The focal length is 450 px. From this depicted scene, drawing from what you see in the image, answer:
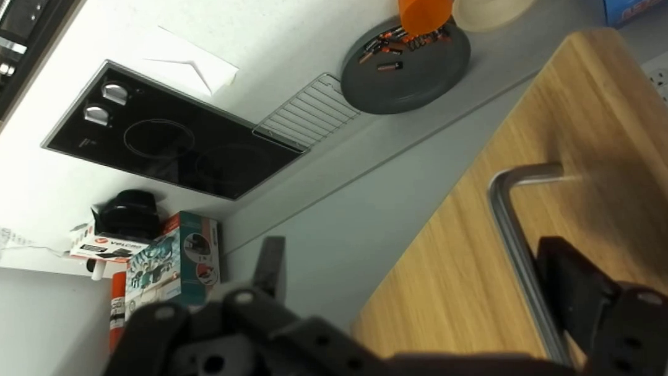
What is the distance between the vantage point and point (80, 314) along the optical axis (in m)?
1.515

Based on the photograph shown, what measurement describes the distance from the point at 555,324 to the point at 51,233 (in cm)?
140.7

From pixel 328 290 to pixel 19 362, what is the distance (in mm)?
1023

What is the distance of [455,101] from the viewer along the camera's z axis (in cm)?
95.6

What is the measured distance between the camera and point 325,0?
0.741m

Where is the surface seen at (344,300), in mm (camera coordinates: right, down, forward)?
(23, 257, 1038)

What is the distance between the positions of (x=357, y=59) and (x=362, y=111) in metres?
0.186

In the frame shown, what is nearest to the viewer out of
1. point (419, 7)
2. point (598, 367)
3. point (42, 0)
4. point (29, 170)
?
point (598, 367)

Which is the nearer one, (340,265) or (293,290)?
(340,265)

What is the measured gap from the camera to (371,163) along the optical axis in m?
1.066

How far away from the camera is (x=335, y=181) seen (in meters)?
1.126

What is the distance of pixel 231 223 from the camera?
4.441 feet

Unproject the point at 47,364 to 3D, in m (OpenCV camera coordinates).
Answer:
(-0.902, 0.557, 1.392)

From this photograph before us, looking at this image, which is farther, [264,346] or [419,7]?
[419,7]

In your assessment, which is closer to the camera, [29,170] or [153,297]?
[29,170]

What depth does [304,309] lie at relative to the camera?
43.75 inches

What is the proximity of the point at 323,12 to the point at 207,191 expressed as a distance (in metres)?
0.621

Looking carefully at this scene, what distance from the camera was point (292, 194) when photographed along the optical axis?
3.982ft

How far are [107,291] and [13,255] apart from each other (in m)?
0.359

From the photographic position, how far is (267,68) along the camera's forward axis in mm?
849

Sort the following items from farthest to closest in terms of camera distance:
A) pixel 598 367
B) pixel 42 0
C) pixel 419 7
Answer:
1. pixel 42 0
2. pixel 419 7
3. pixel 598 367

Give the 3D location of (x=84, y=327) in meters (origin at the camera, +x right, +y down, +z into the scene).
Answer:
(-0.849, 0.474, 1.508)

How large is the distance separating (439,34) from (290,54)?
27.6cm
